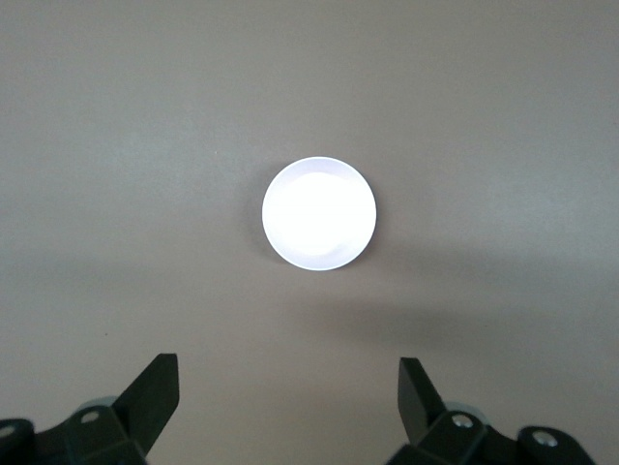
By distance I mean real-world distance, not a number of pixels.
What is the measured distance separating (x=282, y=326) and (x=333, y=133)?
0.768 ft

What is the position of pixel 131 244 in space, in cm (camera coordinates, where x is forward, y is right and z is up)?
(44.3, -21.5, -0.9)

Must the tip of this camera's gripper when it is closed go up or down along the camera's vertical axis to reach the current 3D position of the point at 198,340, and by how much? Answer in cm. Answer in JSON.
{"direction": "down", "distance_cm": 6.2}

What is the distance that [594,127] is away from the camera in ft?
1.39

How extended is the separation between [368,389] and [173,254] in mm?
283

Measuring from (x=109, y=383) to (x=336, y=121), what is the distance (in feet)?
1.36

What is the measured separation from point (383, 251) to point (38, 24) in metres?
0.47

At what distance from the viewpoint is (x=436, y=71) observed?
0.42m

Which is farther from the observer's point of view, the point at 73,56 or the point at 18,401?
the point at 18,401

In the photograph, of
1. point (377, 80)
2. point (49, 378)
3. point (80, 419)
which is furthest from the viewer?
point (49, 378)

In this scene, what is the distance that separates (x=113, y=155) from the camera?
1.428 feet

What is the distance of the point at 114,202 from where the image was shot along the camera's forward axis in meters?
0.44

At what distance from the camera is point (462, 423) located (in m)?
0.10

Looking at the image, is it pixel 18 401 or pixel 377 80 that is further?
pixel 18 401

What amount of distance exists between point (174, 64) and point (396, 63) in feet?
0.83

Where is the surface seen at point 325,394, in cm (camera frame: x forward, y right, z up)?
(45.1, 1.6, -19.0)

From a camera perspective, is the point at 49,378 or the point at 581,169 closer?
the point at 581,169

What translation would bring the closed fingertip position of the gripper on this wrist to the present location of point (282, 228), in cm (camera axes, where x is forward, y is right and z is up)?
(26.5, -2.4, 7.2)

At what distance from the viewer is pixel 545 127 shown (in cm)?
42.5

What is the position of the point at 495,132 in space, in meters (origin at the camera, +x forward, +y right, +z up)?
(0.426, 0.210, 0.119)

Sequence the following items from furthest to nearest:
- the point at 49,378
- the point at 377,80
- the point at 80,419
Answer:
1. the point at 49,378
2. the point at 377,80
3. the point at 80,419

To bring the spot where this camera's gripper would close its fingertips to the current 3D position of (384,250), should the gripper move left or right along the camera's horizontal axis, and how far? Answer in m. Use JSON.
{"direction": "right", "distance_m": 0.094}

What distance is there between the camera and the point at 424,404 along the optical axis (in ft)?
0.38

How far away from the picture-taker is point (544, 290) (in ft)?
1.44

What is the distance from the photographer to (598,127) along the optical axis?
0.42 meters

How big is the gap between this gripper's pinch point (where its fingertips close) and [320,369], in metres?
0.30

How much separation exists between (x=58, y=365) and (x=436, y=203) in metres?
0.49
